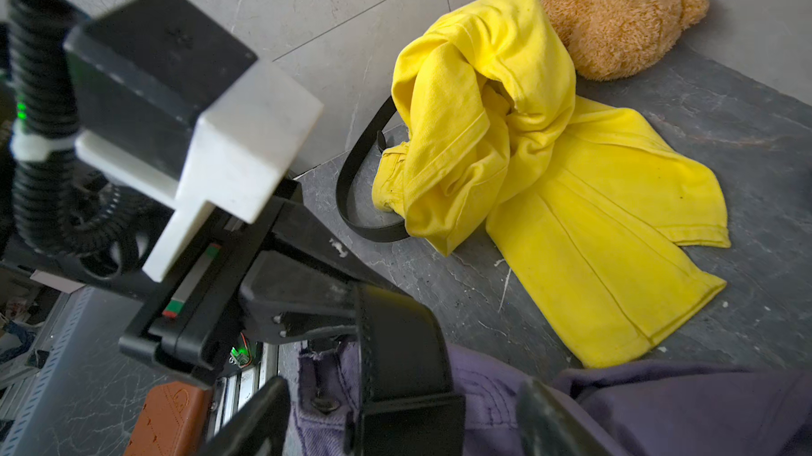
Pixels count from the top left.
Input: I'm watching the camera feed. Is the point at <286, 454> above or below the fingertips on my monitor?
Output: below
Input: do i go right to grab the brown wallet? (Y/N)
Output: N
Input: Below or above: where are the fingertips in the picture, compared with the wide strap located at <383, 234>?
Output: below
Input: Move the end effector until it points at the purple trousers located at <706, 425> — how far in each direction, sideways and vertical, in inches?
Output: right 8 and down 5
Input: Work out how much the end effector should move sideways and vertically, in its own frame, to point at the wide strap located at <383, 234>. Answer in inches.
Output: left 2 and down 5
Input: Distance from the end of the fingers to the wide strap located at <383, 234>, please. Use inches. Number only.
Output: 13
